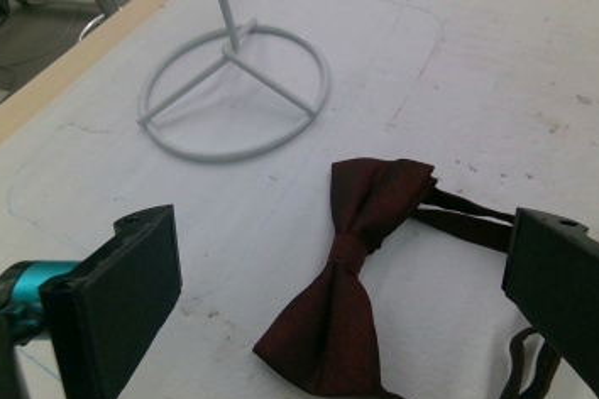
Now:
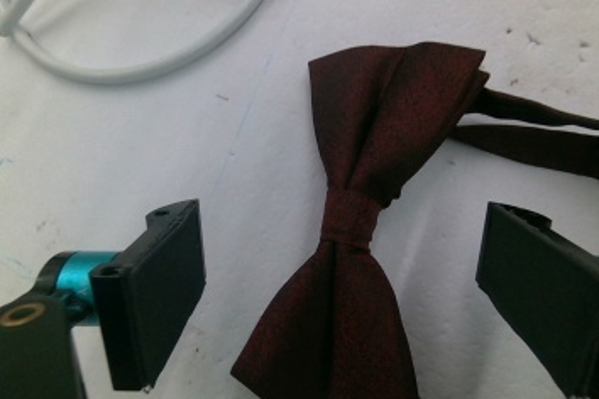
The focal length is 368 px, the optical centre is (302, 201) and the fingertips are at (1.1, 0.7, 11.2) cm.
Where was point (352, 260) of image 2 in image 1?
[346, 279]
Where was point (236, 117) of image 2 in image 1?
[280, 191]
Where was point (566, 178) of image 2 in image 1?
[488, 251]
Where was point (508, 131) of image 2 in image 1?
[451, 216]
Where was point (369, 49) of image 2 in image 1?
[370, 160]
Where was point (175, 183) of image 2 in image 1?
[231, 226]
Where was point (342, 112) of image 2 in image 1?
[349, 192]
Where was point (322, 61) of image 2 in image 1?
[340, 164]
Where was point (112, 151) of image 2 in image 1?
[193, 201]
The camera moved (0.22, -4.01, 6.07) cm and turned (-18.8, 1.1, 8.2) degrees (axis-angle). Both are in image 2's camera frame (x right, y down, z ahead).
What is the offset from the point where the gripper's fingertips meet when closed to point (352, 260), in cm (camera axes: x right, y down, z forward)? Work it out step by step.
In image 1: (346, 279)
Lens distortion: small
Corrected for the turn = (346, 279) rotated by (18.8, -1.1, -8.2) degrees = (340, 151)
Parallax in y = 151 - 260 = -109 px
Pixels from centre = 151 - 201 = -50 px
Depth = (focal length · move down - pixels from centre · move ahead) / parallax = (368 · (-4.01) - (-50) · 6.07) / (-109) = (-1475.68 - (-303.5)) / (-109) = -1172.18 / (-109) = 10.8 cm
Right of the camera = (x - centre x) · depth / focal length = (352 - 302) · 10.8 / 368 = 1.5 cm
Down from the camera = (y - centre y) · depth / focal length = (260 - 201) · 10.8 / 368 = 1.7 cm
From the fingertips = (right, down, depth) - fingertips = (1.5, 1.7, 10.8) - (1.1, 0.7, 11.2) = (0.4, 1.0, -0.4) cm
If I closed now, would that point be between the fingertips? yes
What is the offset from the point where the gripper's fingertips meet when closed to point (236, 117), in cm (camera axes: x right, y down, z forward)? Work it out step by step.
In image 1: (280, 191)
Lens distortion: small
Corrected for the turn = (280, 191) rotated by (18.8, -1.1, -8.2) degrees = (261, 69)
Parallax in y = 69 - 117 = -48 px
Pixels from centre = 69 - 201 = -132 px
Depth = (focal length · move down - pixels from centre · move ahead) / parallax = (368 · (-4.01) - (-132) · 6.07) / (-48) = (-1475.68 - (-801.24)) / (-48) = -674.44 / (-48) = 14.1 cm
Right of the camera = (x - centre x) · depth / focal length = (236 - 302) · 14.1 / 368 = -2.5 cm
Down from the camera = (y - centre y) · depth / focal length = (117 - 201) · 14.1 / 368 = -3.2 cm
From the fingertips = (right, down, depth) - fingertips = (-2.5, -3.2, 14.1) - (1.1, 0.7, 11.2) = (-3.6, -3.9, 2.9) cm
If I closed now, would that point be between the fingertips? no
